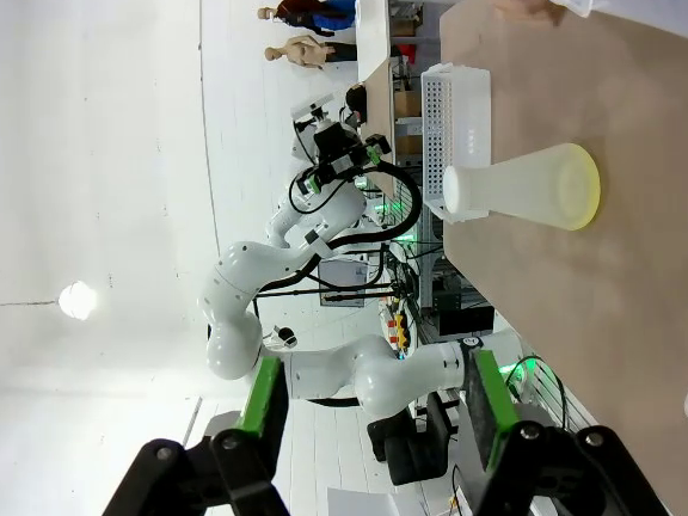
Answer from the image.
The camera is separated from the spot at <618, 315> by 40 centimetres.
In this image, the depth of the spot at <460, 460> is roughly 124 centimetres.
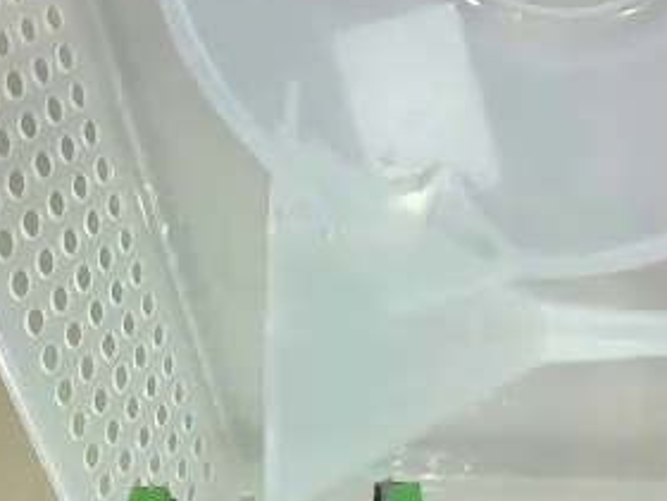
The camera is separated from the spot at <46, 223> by 23 centimetres.
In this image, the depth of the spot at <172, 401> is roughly 29 centimetres.
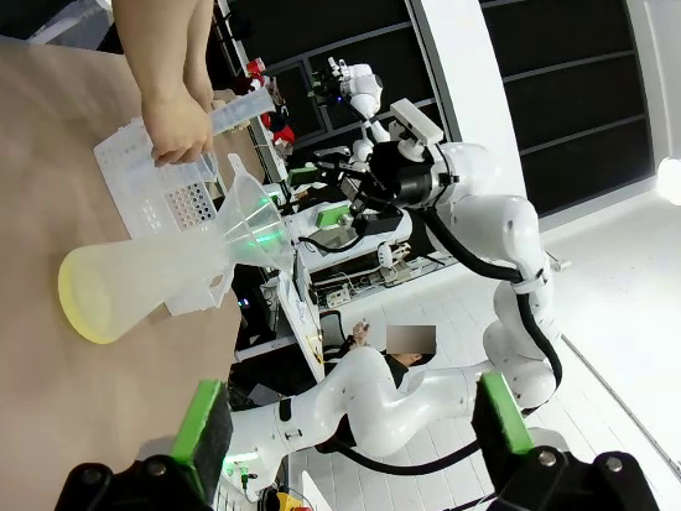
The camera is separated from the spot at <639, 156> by 485 centimetres.
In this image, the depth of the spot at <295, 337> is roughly 208 centimetres.
